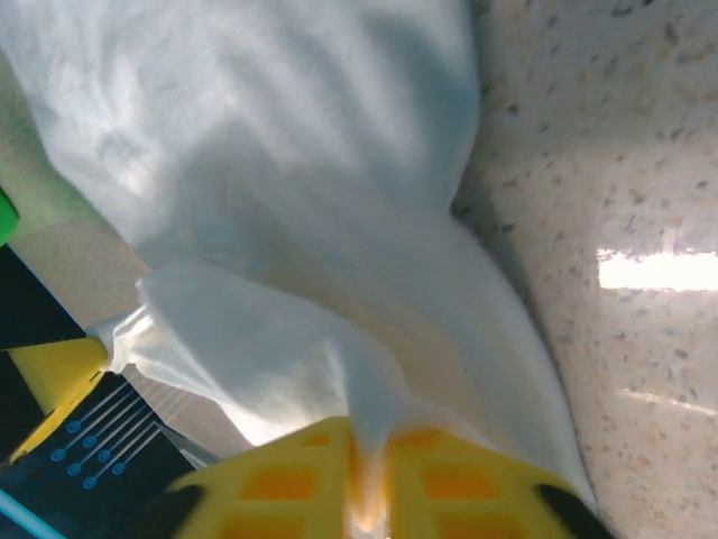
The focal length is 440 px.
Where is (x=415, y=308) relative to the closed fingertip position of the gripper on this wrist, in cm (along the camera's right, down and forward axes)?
(1.6, -2.4, 4.3)

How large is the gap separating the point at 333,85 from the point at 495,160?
4.4 centimetres

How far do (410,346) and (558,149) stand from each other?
7.5cm

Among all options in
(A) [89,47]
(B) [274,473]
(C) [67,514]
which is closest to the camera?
(B) [274,473]

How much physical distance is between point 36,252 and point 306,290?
18.29 inches

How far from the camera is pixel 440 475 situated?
7.0 centimetres

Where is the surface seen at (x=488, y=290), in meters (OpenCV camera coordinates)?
(0.036, 0.005, 0.123)

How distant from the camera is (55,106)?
0.620 feet

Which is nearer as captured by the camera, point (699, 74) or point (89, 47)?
point (699, 74)

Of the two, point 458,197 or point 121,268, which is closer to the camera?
point 458,197

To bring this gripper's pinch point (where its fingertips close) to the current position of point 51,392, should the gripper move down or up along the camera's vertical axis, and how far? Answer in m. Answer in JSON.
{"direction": "down", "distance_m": 0.022}

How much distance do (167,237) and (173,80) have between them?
0.084m

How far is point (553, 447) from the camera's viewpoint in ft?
0.484

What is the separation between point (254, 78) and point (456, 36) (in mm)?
59

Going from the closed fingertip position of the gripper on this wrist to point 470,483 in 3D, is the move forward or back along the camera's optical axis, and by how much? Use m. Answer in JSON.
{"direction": "back", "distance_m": 0.023}

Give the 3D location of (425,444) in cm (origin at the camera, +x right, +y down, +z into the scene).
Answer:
(1.1, 2.9, 7.5)

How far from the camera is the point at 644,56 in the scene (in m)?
0.077

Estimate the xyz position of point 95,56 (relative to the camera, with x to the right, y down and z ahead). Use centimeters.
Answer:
(-9.7, -7.9, 15.9)

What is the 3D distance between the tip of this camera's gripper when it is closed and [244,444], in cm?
41.5

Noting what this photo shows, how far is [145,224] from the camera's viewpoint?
0.212 m

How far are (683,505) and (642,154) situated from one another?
12.2cm

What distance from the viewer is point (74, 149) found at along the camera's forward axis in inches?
7.91

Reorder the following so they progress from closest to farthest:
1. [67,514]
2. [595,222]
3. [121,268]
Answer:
[595,222], [121,268], [67,514]

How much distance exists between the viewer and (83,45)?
15.9 cm

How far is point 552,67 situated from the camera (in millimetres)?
86

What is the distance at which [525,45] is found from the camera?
3.40 inches

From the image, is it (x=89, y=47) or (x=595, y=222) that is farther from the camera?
(x=89, y=47)
